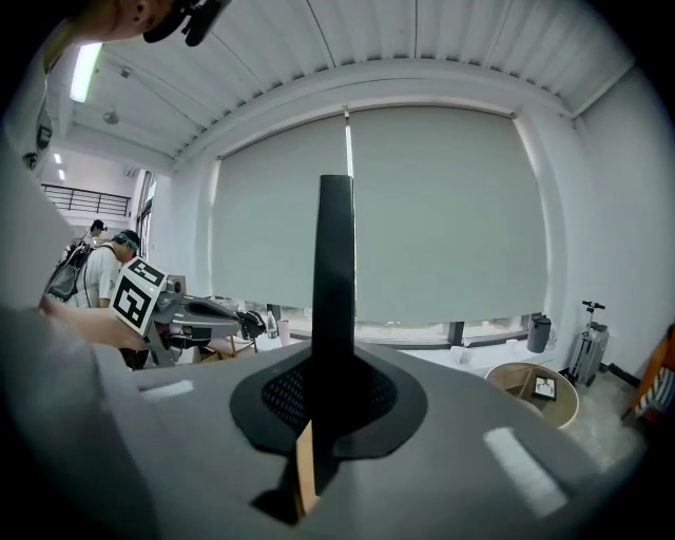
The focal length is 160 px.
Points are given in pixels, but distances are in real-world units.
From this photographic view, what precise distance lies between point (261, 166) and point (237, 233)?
0.76 meters

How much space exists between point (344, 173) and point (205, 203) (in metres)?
1.72

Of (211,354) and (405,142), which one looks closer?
(405,142)

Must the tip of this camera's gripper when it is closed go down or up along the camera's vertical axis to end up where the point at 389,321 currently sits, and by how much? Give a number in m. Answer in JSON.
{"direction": "down", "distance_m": 0.384}

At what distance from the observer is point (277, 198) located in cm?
137.5

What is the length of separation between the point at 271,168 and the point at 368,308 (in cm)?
159.6

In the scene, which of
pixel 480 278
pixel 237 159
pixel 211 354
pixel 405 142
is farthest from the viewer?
pixel 237 159

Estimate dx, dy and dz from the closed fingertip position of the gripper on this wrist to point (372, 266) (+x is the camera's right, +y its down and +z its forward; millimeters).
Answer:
(272, -39, 1076)

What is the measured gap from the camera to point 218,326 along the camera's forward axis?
0.20 meters

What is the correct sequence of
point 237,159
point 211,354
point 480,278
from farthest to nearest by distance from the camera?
point 237,159
point 211,354
point 480,278

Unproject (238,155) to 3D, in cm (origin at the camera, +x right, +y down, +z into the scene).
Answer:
(-118.9, -131.4, 152.5)

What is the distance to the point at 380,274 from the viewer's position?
1.17m

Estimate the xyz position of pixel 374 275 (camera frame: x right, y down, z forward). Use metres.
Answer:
(0.281, 0.086, 1.182)

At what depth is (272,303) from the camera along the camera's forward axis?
4.703 feet

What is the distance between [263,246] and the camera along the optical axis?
1437 mm

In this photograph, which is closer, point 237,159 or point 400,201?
point 400,201

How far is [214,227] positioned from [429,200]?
2.27 metres

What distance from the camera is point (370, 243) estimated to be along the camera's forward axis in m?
1.18

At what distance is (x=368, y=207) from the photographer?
1.17 metres

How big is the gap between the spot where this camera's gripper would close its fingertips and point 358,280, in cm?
112.5

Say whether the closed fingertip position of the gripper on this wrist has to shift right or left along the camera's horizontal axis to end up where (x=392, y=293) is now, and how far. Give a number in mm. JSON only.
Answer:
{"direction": "right", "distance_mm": 421}

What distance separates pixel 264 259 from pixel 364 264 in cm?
93.3

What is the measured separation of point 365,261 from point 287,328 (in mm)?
874

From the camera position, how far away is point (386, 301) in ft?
3.82

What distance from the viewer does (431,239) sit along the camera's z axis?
1.05 metres

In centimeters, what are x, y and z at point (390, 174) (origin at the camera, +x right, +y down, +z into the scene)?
(41.3, -69.8, 111.1)

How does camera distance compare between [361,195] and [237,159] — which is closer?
[361,195]
